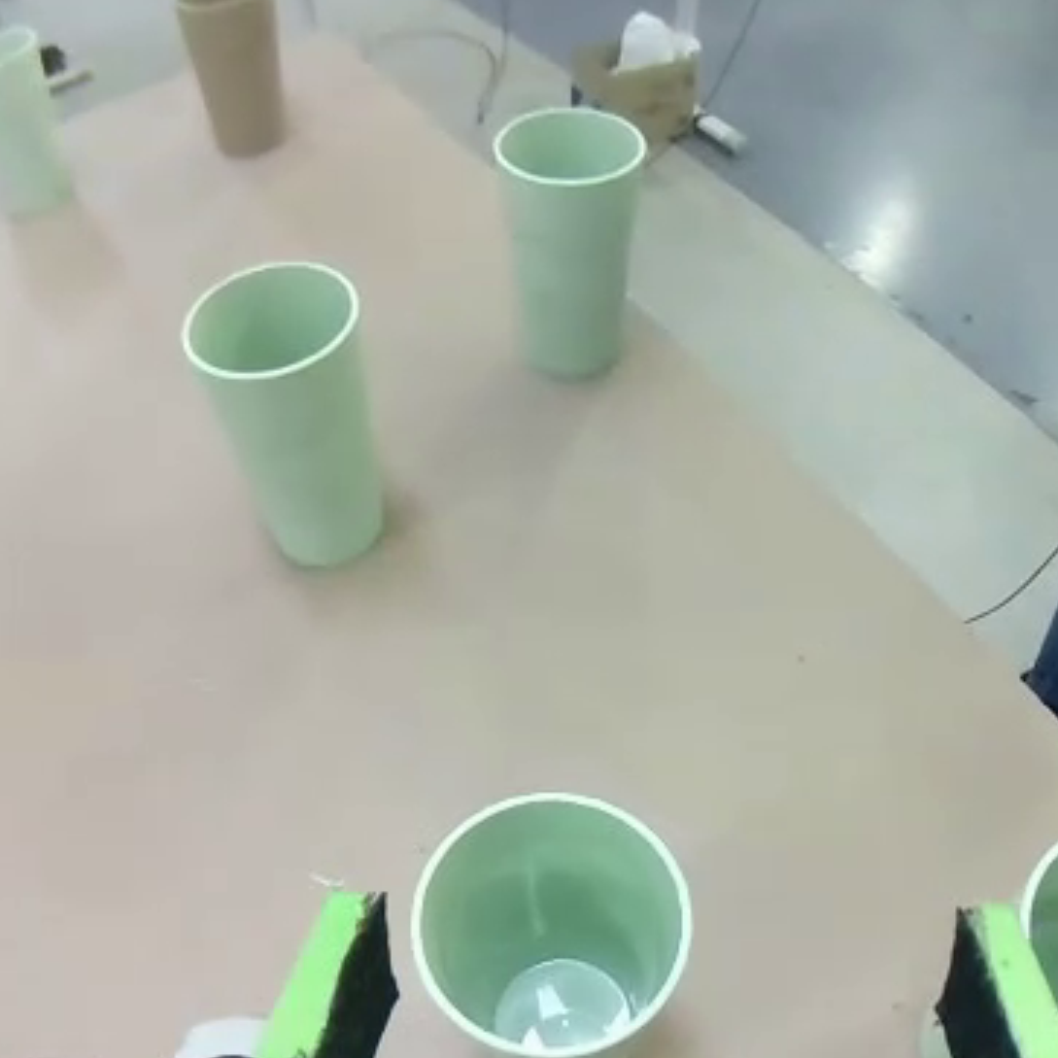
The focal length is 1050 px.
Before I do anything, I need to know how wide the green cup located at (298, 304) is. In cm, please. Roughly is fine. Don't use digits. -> seven centimetres
